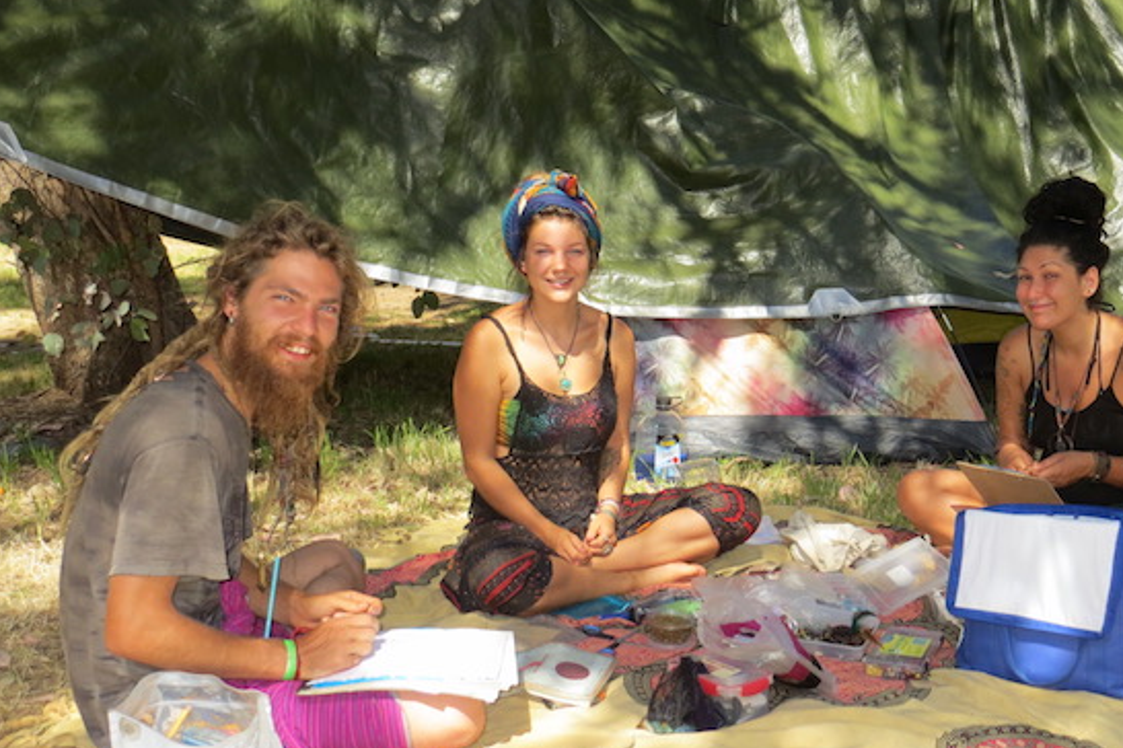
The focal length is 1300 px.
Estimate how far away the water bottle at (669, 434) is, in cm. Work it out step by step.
Endpoints: (670, 397), (668, 485)
Real span ~ 35.9 cm
Span in the image = sqrt((670 - 668)**2 + (485 - 397)**2) = 88 px
Depth = focal length * real span / span in the image = 1300 * 35.9 / 88 = 530.3 cm
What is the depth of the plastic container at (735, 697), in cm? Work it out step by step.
Endpoints: (698, 682), (773, 682)
Real span ~ 18.8 cm
Span in the image = 773 - 698 = 75 px
Depth = focal length * real span / span in the image = 1300 * 18.8 / 75 = 325.9 cm
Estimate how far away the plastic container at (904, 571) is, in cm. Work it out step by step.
Endpoints: (859, 593), (943, 554)
Real span ~ 29.3 cm
Span in the image = sqrt((943 - 859)**2 + (593 - 554)**2) = 93 px
Depth = focal length * real span / span in the image = 1300 * 29.3 / 93 = 409.6 cm
